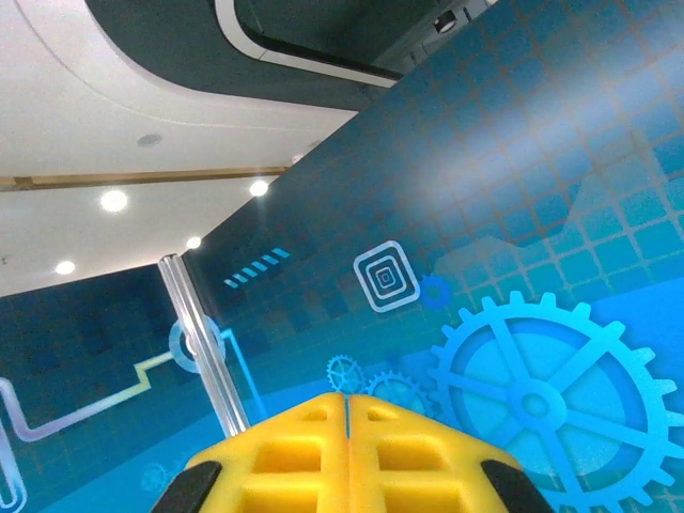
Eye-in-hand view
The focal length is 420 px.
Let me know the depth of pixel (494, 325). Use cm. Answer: 52.3
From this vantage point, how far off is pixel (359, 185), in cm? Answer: 59.9
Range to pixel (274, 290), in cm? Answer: 75.2
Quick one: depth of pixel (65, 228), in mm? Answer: 2774
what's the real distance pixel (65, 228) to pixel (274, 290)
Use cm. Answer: 267.8
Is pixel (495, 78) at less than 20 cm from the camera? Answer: no
